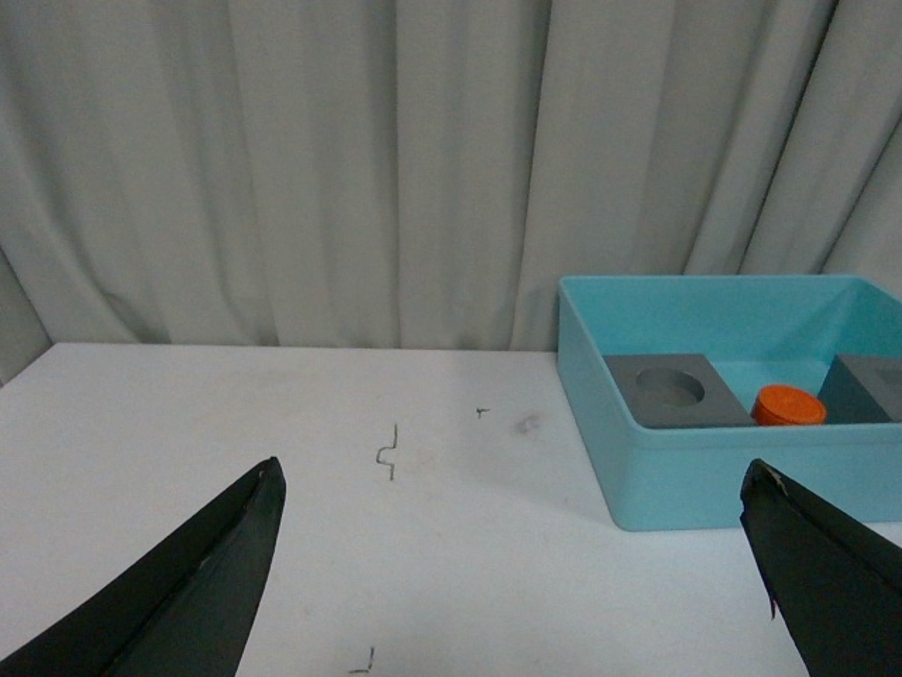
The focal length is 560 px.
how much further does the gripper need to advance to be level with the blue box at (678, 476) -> about 0.202 metres
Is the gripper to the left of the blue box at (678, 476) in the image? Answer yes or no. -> yes
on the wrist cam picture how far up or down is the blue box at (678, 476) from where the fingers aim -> down 0.191 metres
